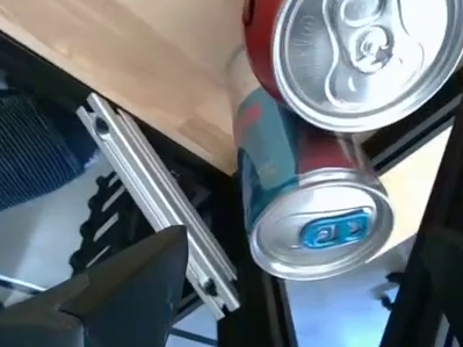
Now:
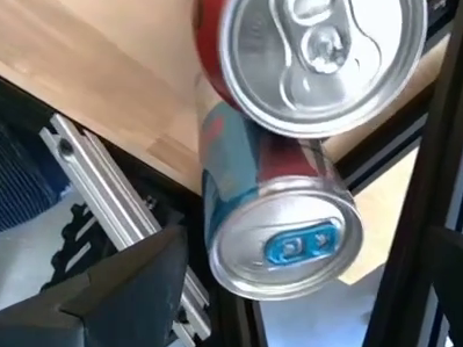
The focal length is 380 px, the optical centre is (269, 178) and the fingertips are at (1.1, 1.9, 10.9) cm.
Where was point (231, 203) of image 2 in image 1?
[271, 192]
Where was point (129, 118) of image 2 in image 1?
[162, 99]
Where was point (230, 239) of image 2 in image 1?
[269, 225]
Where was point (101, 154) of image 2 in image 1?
[134, 133]
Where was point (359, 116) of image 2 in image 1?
[397, 112]
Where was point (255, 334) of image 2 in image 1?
[281, 312]
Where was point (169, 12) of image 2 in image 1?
out of view
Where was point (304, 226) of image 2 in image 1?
[338, 214]
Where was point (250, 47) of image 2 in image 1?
[300, 46]
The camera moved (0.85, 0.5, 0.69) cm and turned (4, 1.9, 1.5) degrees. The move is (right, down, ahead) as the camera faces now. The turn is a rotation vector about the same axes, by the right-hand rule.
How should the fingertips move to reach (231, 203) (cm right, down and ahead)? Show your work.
Same point in image 1: (271, 192)
Lens distortion: small
With the camera's turn undone = (271, 192) rotated by (-4, -1.9, -1.5) degrees = (259, 219)
Shift in x = 259 - 231 = 28 px
Pixels from centre = 259 - 269 = -10 px
Depth = (focal length × move right - pixels from centre × move ahead) / shift = (380 × 0.85 - (-10) × 0.69) / 28 = (323 - (-6.9)) / 28 = 329.9 / 28 = 11.8 cm
Right of the camera = (x - centre x) × depth / focal length = (231 - 269) × 11.8 / 380 = -1.2 cm
Down from the camera = (y - centre y) × depth / focal length = (203 - 178) × 11.8 / 380 = 0.8 cm
From the fingertips = (right, down, depth) - fingertips = (-1.2, 0.8, 11.8) - (1.1, 1.9, 10.9) = (-2.3, -1.1, 0.9) cm
Would the fingertips close on that exact spot? maybe
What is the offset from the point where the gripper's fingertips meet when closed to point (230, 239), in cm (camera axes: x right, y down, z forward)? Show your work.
Same point in image 1: (269, 225)
Lens distortion: small
With the camera's turn undone = (269, 225) rotated by (-4, -1.9, -1.5) degrees = (258, 252)
Shift in x = 258 - 230 = 28 px
Pixels from centre = 258 - 269 = -11 px
Depth = (focal length × move right - pixels from centre × move ahead) / shift = (380 × 0.85 - (-11) × 0.69) / 28 = (323 - (-7.59)) / 28 = 330.59 / 28 = 11.8 cm
Right of the camera = (x - centre x) × depth / focal length = (230 - 269) × 11.8 / 380 = -1.2 cm
Down from the camera = (y - centre y) × depth / focal length = (239 - 178) × 11.8 / 380 = 1.9 cm
From the fingertips = (right, down, depth) - fingertips = (-1.2, 1.9, 11.8) - (1.1, 1.9, 10.9) = (-2.3, 0.0, 0.9) cm
Would the fingertips close on that exact spot? maybe
